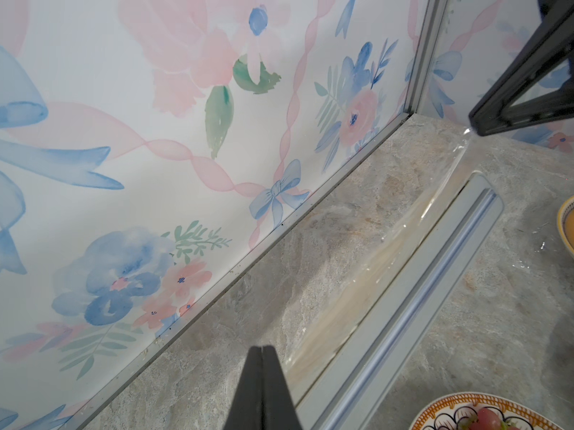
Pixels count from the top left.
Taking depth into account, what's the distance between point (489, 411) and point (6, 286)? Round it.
~53 cm
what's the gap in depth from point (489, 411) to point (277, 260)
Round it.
~19 cm
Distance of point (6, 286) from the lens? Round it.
~22 cm
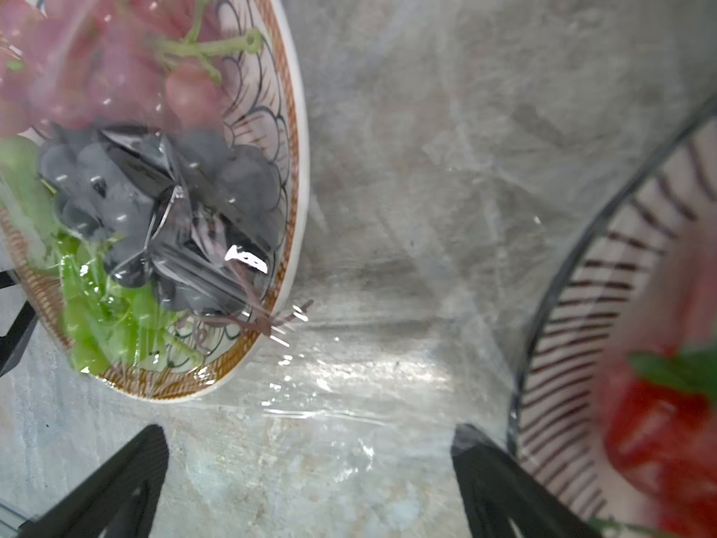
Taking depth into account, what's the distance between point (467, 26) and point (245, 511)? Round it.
~26 cm
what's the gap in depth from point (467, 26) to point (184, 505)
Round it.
~10 cm
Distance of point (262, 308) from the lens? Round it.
~11 cm
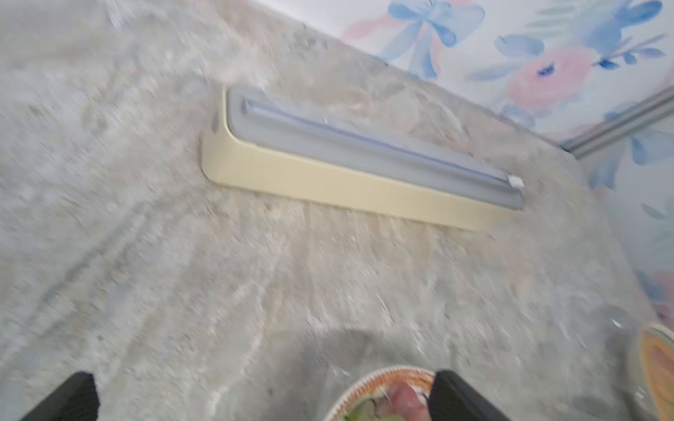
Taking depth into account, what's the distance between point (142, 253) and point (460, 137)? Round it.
~48 cm
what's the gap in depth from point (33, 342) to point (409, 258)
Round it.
~21 cm
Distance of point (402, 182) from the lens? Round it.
~32 cm
